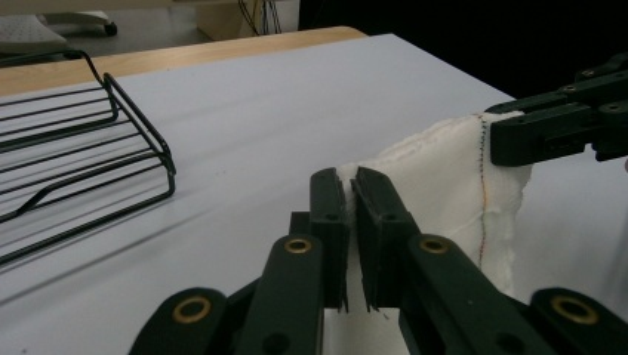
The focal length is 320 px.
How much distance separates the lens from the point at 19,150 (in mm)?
236

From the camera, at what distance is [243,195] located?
242 mm

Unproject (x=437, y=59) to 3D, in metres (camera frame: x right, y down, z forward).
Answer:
(0.204, -0.196, 0.531)

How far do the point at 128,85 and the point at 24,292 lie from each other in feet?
0.729

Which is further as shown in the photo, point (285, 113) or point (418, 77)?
point (418, 77)

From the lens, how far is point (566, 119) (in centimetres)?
14.3

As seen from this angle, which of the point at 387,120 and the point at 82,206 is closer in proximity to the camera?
the point at 82,206

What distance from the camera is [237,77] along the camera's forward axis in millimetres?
371

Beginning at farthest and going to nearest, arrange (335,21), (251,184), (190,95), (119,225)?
(335,21)
(190,95)
(251,184)
(119,225)

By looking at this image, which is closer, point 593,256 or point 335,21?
point 593,256

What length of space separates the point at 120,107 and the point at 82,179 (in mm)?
89

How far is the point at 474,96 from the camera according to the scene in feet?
1.469

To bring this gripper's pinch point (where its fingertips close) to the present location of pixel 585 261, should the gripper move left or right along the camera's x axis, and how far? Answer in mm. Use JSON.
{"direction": "right", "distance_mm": 206}

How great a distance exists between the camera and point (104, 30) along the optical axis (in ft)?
5.607

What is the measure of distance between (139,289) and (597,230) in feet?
1.196

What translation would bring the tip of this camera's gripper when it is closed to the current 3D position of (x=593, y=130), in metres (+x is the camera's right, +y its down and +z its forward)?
(0.115, -0.028, 0.029)

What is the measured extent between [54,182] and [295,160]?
175 millimetres

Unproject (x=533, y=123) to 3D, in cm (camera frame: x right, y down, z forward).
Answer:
(9.9, -2.5, 14.4)

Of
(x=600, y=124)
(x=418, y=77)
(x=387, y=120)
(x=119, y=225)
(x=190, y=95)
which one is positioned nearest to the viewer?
(x=600, y=124)

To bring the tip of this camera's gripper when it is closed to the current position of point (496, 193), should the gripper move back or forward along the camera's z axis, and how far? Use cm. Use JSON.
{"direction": "forward", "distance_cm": 4.1}

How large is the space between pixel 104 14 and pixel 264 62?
1.817 meters

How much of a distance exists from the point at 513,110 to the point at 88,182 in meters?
0.270

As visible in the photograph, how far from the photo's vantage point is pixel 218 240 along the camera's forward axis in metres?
0.211

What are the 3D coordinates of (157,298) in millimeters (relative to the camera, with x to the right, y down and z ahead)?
(-87, 67, 177)

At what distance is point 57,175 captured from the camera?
22.4 centimetres

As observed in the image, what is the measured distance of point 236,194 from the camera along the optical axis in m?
0.242

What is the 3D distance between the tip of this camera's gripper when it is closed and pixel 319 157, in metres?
0.179
